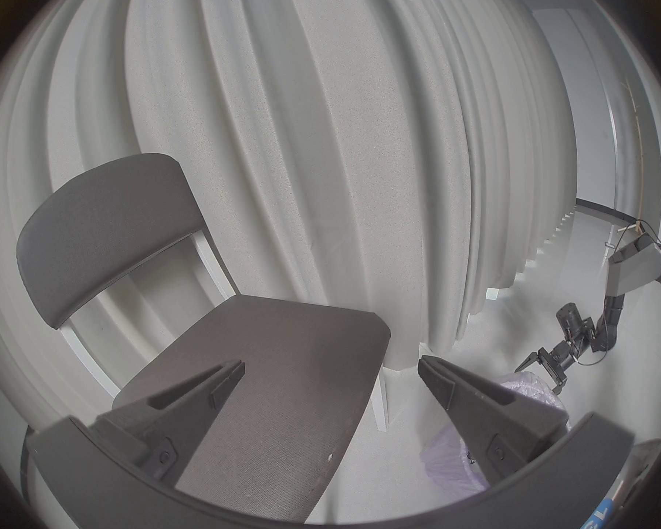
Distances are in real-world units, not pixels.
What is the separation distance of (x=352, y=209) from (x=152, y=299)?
47.6 cm

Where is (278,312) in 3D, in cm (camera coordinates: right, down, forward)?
(-8.9, 8.2, 31.1)

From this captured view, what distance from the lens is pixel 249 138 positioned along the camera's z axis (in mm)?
278

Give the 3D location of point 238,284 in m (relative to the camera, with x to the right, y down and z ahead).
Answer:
(-0.216, 0.047, 0.414)

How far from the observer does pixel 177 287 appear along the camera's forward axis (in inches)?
14.19

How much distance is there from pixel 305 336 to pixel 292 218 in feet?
0.55

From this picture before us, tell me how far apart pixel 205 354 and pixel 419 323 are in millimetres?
497

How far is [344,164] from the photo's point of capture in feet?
1.15

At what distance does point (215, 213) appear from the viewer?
0.33 meters

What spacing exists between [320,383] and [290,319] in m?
0.13

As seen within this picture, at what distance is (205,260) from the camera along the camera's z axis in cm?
39.3

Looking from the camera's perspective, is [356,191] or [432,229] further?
[432,229]

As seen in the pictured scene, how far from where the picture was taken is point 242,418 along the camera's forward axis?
5.77 inches

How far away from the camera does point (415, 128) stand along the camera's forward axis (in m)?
0.33

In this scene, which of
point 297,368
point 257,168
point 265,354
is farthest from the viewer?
point 257,168

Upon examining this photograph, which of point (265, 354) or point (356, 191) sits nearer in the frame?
point (265, 354)

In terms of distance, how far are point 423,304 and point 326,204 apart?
0.45 metres

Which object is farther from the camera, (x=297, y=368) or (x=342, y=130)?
(x=342, y=130)

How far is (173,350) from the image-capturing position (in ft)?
0.87

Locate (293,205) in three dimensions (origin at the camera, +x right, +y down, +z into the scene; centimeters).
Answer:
(-5.3, -8.3, 26.0)

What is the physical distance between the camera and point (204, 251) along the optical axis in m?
0.39

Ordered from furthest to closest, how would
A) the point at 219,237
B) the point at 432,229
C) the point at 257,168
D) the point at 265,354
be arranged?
1. the point at 432,229
2. the point at 219,237
3. the point at 257,168
4. the point at 265,354

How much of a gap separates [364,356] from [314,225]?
0.654 feet
